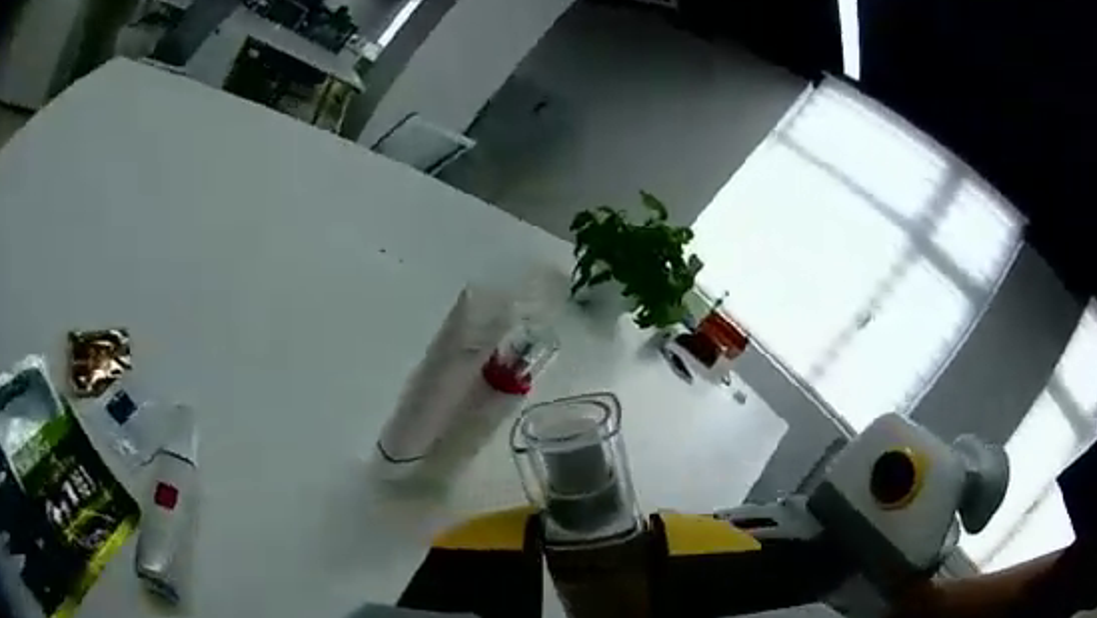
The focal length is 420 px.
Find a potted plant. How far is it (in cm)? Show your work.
Pixel: (640, 261)
Endpoints: (570, 225), (691, 282)
Size in the image = sqrt((691 - 570)**2 + (282 - 225)**2) = 134 px
True size ~ 35.5 cm
Distance = focal length * true size / size in the image = 420 * 35.5 / 134 = 111.3 cm
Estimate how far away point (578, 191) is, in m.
2.986
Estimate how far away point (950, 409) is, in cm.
169.7
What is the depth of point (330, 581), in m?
0.191
